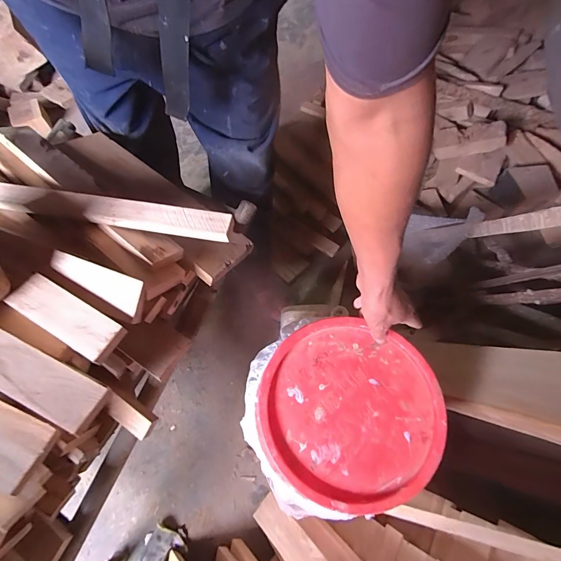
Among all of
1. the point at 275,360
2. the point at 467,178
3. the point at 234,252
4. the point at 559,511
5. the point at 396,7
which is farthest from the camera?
the point at 467,178

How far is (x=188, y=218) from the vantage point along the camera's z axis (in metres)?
0.445

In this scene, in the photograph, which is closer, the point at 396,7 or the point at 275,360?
the point at 396,7

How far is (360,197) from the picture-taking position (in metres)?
0.351

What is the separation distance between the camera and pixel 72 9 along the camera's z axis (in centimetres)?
40.8

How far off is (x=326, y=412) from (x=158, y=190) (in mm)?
474

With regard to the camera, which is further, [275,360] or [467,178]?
[467,178]

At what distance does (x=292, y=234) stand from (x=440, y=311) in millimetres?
481

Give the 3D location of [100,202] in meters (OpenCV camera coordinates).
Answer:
(-0.252, -0.108, 0.461)

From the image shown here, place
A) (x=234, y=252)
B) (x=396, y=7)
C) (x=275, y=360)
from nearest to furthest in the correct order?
(x=396, y=7)
(x=234, y=252)
(x=275, y=360)

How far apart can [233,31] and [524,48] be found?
1.492 meters

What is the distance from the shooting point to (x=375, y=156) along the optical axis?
0.312 meters

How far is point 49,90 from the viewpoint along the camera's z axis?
1.370m

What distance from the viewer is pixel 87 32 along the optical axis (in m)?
0.348

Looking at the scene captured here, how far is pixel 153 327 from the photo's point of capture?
1.537 feet

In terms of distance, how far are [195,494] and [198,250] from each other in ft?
2.240

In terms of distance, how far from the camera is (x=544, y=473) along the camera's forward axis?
58.9 cm

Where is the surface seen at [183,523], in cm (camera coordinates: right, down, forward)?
(-23.9, 59.3, 80.2)

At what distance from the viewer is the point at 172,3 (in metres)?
0.333

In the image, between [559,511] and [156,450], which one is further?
[156,450]

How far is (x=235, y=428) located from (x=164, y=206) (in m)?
0.665

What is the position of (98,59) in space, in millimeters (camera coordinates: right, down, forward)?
(-202, -244, 367)

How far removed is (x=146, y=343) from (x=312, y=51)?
5.231 feet
